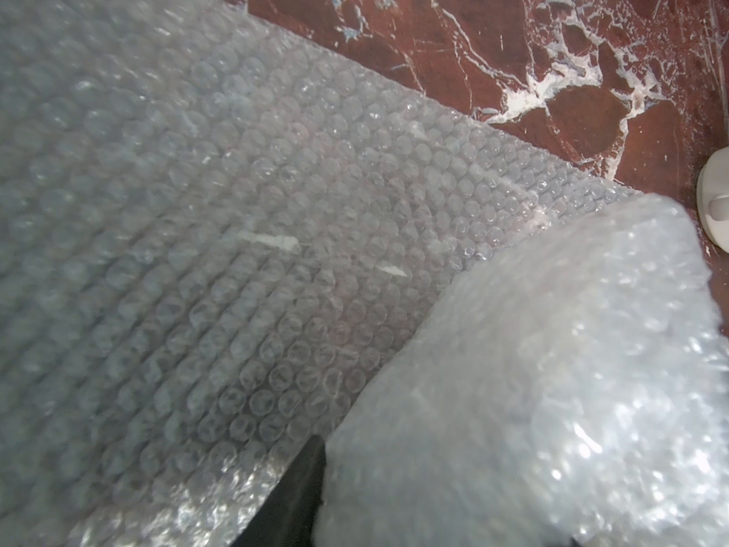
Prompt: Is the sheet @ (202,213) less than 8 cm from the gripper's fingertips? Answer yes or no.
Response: No.

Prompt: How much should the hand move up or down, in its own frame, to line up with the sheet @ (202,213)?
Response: 5.4 cm up.

